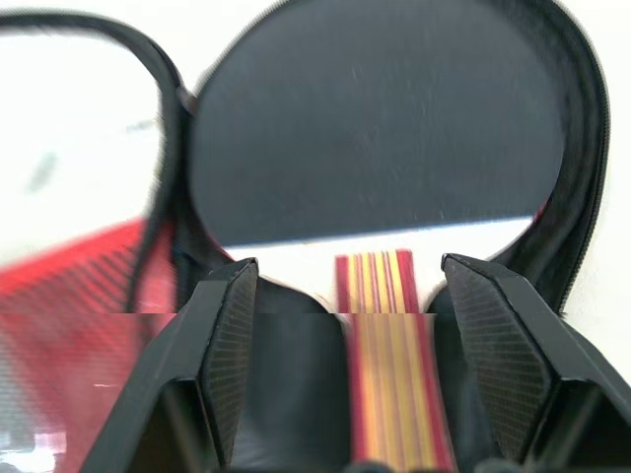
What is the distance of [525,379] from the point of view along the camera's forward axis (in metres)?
0.068

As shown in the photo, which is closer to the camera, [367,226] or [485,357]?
[485,357]

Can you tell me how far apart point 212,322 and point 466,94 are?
0.498 feet

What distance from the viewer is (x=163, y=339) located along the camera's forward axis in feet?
0.232

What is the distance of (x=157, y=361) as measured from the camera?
0.216 feet

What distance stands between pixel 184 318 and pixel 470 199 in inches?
4.73

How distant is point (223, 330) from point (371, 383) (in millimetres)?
80

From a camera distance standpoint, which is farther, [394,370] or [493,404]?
[394,370]

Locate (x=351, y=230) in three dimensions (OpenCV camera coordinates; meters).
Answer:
(0.017, -0.003, 0.161)

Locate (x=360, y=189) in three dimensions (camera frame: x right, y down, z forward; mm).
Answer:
(21, -20, 167)

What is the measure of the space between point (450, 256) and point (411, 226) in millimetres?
50

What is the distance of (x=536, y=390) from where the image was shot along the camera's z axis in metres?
0.065

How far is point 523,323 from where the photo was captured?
0.228 ft

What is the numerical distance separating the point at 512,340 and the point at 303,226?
0.348ft

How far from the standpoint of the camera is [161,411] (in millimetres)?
58

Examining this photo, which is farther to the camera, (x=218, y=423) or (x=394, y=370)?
(x=394, y=370)

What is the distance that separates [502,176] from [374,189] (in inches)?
1.98

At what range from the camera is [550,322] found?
6.9cm

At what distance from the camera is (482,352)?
0.084 m

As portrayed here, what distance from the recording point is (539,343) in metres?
0.066

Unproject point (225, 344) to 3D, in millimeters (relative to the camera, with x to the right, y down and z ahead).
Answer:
(-16, 20, 73)
